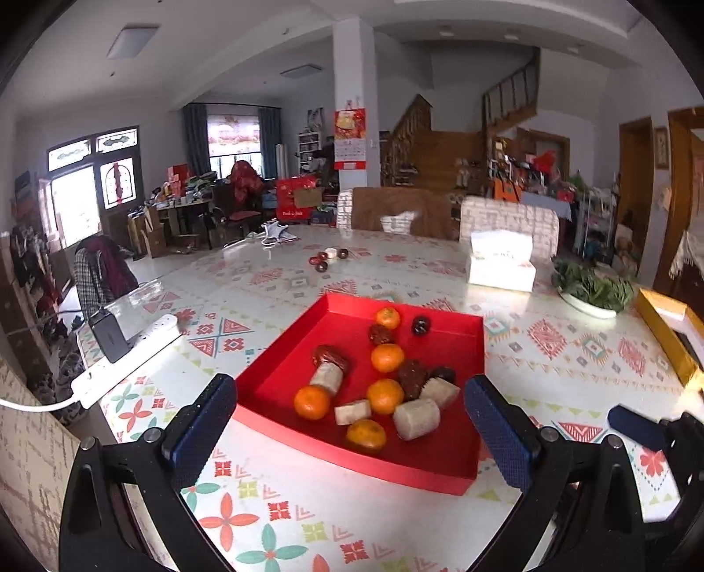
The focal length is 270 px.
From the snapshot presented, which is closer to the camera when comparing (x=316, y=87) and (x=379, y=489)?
(x=379, y=489)

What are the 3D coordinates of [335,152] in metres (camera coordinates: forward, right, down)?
(2.546, -0.164, -1.502)

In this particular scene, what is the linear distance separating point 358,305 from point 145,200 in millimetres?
5337

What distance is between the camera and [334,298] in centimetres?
40.7

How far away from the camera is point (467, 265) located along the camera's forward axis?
52.1cm

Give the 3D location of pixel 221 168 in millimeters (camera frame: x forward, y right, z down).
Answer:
(5076, -2894, -2874)

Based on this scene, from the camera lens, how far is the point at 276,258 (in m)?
0.667

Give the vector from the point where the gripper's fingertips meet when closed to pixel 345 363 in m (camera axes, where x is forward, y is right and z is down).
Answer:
(0.155, -0.006, 0.037)

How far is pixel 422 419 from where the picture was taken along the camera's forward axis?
0.201 metres

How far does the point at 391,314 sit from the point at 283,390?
0.170 metres

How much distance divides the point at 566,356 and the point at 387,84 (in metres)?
5.746

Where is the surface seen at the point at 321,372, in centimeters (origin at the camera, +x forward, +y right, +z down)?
(26.3, -2.9, 7.6)

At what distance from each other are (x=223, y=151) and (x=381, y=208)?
18.838 feet

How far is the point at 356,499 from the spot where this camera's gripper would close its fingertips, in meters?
0.129

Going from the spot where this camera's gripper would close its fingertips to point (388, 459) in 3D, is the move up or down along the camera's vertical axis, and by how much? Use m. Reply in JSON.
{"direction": "down", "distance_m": 0.103}

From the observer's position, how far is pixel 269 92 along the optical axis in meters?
4.833

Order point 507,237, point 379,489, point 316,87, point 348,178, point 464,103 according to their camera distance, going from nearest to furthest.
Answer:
point 379,489, point 507,237, point 348,178, point 464,103, point 316,87

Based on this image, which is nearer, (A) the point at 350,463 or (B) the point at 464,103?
(A) the point at 350,463

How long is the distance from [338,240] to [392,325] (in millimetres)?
495

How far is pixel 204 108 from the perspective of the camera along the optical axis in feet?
13.315

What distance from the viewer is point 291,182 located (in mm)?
2716

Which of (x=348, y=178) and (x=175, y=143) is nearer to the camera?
(x=348, y=178)

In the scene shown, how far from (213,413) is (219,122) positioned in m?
6.602

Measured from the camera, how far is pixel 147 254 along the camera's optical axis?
3.506 m

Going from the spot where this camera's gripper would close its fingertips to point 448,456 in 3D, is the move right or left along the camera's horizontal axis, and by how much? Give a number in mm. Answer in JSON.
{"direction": "right", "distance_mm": 84}

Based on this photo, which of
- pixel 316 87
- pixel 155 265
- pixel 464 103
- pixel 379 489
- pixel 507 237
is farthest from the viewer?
pixel 316 87

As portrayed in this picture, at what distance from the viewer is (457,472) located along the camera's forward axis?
0.582 ft
